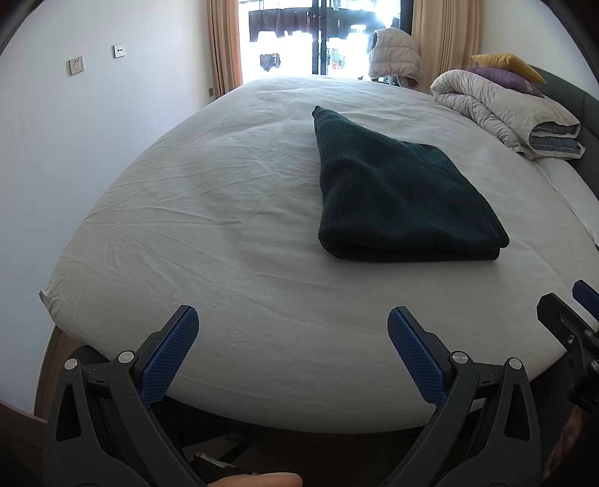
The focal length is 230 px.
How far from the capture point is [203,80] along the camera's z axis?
5.526 feet

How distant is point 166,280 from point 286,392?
15.4 cm

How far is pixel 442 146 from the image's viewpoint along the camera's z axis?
47.0cm

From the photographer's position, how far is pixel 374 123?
20.26 inches

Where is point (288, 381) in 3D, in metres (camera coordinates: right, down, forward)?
(-0.004, 0.107, 0.154)

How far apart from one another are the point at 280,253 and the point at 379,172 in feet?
0.50

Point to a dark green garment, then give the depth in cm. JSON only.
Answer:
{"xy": [397, 199], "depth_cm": 23.5}

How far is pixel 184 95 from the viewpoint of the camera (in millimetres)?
1470

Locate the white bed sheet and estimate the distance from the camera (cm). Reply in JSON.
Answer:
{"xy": [225, 210], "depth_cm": 27.1}

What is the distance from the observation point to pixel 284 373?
0.519 feet

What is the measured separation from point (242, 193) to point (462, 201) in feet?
0.96

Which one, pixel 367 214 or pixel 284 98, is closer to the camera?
pixel 367 214

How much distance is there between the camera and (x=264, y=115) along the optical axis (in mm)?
503

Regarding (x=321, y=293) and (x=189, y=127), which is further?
(x=189, y=127)

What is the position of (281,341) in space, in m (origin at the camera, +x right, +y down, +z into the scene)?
(-0.010, 0.080, 0.175)

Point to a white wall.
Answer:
[75, 150]

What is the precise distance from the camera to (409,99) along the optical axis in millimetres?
909

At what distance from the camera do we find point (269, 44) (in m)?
2.56

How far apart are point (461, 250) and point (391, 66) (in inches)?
87.91
